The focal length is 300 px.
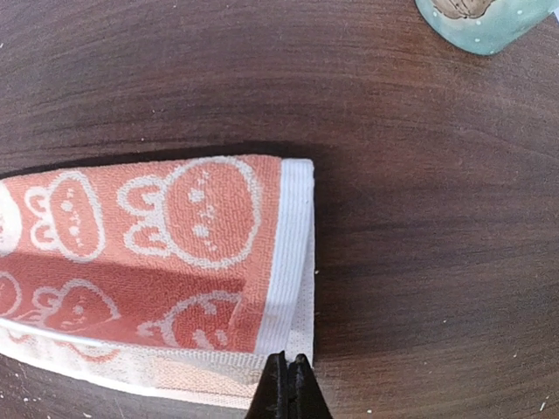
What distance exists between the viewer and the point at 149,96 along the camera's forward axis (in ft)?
0.48

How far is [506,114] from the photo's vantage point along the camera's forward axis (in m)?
0.14

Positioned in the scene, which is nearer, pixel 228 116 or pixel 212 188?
pixel 212 188

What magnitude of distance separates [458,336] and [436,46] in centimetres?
16.8

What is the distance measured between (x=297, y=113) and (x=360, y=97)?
0.112 feet

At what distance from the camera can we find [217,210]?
12.2 centimetres

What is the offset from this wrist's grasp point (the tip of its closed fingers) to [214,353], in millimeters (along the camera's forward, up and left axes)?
(23, -8, 32)

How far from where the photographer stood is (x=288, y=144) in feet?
0.46

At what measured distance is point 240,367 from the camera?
0.12 meters

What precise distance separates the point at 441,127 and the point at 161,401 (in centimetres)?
21.6

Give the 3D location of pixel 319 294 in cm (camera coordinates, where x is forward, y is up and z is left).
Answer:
(13.5, -4.1, -1.7)

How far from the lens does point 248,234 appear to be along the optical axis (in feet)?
0.40

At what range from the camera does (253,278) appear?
0.12 meters

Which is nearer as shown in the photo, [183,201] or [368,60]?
[183,201]

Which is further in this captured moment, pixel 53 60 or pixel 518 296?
pixel 53 60

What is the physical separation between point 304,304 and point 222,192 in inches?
2.30

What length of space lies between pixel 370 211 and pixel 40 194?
0.18 meters

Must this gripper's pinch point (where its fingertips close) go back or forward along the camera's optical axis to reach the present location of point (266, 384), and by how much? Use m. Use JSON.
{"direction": "back", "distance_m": 0.021}

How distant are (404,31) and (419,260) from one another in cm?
13.2

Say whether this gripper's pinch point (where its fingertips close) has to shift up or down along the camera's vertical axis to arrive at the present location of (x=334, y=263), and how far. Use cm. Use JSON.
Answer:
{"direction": "up", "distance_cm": 2.9}

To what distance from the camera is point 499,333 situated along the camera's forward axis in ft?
0.42

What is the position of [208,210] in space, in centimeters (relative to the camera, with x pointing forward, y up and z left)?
(12.3, -0.1, 3.2)

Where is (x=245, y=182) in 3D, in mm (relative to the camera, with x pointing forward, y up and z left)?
(119, 10, 15)

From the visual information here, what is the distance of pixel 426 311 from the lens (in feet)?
0.43

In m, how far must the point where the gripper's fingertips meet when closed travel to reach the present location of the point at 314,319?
0.04
